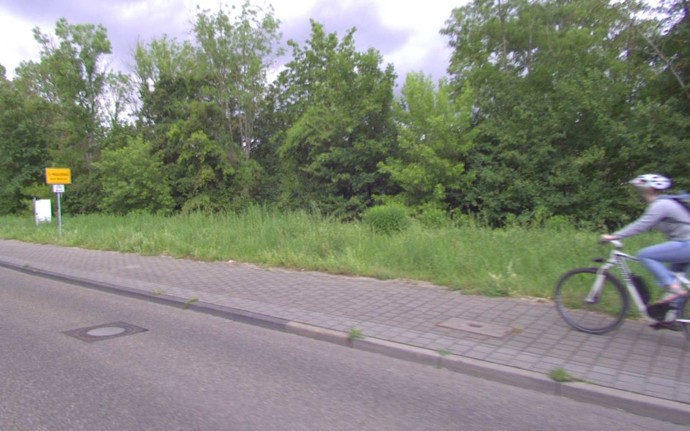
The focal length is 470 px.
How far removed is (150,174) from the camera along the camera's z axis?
111ft

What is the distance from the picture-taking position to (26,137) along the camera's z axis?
1759 inches

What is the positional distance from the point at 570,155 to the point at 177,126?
25285 millimetres

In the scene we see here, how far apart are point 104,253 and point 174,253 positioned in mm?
2825

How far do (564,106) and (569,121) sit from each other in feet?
2.36

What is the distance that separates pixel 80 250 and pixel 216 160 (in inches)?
775

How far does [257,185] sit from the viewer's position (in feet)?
114

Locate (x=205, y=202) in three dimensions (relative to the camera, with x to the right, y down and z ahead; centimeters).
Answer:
(-999, -92, 3269)

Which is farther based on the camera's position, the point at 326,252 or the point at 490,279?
the point at 326,252

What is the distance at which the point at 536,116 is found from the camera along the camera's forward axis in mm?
23221

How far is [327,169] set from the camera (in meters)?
26.1

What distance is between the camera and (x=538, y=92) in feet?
85.7

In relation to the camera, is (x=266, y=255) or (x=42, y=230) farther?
(x=42, y=230)

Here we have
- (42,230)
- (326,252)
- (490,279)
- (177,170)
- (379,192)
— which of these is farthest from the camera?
(177,170)

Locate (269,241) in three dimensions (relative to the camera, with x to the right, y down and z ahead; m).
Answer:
(-1.98, 0.67, 12.05)

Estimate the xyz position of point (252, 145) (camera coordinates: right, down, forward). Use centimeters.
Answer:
(-842, -615, 4150)

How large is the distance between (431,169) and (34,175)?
146ft

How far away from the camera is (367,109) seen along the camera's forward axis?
22.7 m

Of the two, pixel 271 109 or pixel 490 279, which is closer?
pixel 490 279

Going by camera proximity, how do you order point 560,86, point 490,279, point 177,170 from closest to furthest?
point 490,279 → point 560,86 → point 177,170

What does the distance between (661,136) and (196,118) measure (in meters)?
27.5

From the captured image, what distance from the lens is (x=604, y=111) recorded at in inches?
814

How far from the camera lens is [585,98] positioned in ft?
65.2
